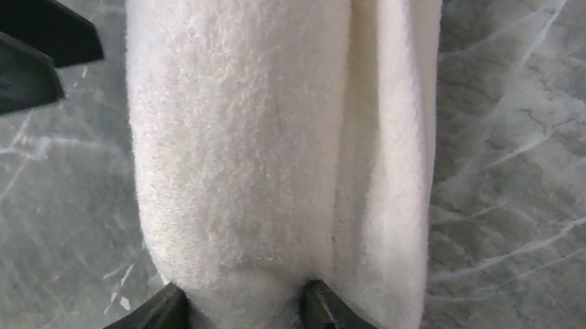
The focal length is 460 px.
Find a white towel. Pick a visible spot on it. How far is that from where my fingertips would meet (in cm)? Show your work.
Where the fingertips would meet: pixel (250, 290), depth ≈ 14.9 cm
White towel: pixel (280, 69), depth ≈ 11.5 cm
Ahead = object depth - fingertip depth = 11.5 - 14.9 = -3.4 cm
Right of the fingertips ≈ 0.9 cm
Down from the fingertips ≈ -5.9 cm
Total distance = sqrt(ahead^2 + right^2 + down^2) = sqrt((-3.4)^2 + 0.9^2 + (-5.9)^2) = 6.9 cm
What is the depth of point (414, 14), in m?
0.12
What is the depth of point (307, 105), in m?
0.12
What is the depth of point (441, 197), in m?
0.14
